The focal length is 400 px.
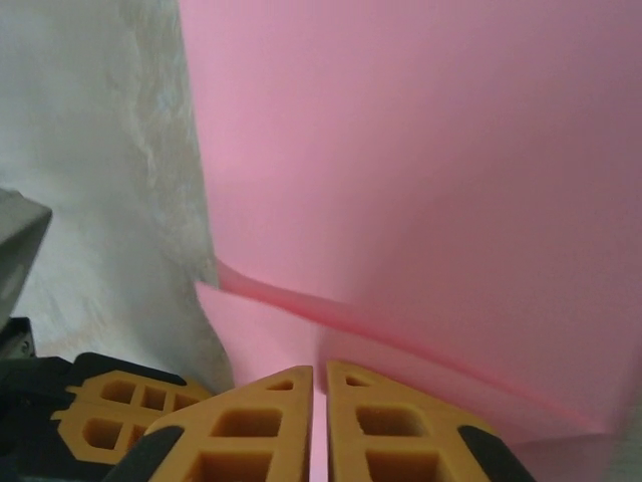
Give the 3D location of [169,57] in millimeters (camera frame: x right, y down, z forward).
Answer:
(-43, -52, 112)

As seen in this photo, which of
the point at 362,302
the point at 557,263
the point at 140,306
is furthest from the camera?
the point at 140,306

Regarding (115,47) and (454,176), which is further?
(115,47)

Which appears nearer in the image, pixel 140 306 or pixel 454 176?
pixel 454 176

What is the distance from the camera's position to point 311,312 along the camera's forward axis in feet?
0.318

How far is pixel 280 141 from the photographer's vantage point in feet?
0.294

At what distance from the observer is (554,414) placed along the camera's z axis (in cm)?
6.8

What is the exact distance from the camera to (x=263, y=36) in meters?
0.087

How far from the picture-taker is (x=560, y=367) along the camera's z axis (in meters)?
0.065

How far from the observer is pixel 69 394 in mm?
125

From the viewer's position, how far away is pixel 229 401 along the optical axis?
72mm

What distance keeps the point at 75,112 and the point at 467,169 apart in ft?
0.549

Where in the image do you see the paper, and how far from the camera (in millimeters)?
(421, 152), 70 millimeters

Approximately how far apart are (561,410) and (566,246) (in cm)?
2.9

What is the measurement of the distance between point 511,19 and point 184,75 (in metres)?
0.086

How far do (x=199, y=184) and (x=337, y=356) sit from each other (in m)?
0.066

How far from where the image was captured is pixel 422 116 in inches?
2.70

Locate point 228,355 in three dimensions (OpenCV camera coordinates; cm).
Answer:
(-3.2, 4.1, 13.9)
